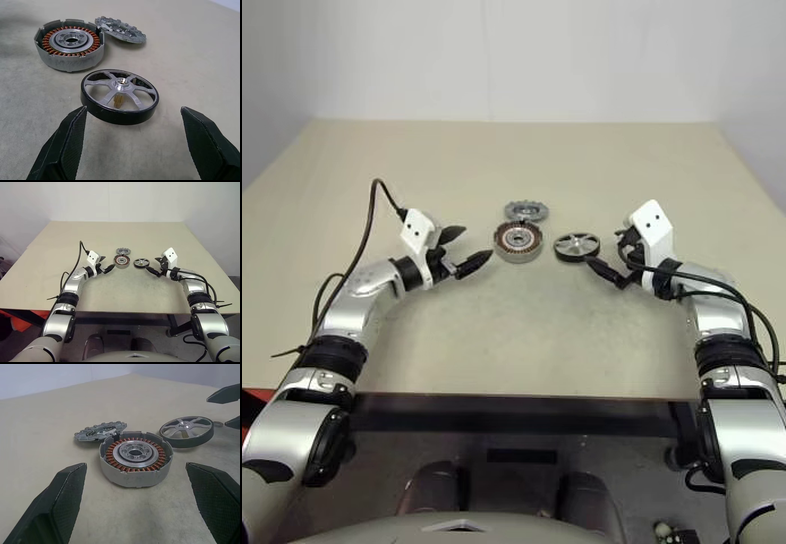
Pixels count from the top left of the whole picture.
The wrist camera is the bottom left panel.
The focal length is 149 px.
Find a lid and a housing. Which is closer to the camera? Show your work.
Lid: pixel (100, 431), depth ≈ 25.1 cm
Housing: pixel (135, 457), depth ≈ 18.5 cm
Comparison: 18.5 < 25.1
Closer to the camera: housing
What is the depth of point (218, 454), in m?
0.21
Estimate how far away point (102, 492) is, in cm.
16.6
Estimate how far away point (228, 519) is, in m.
0.06
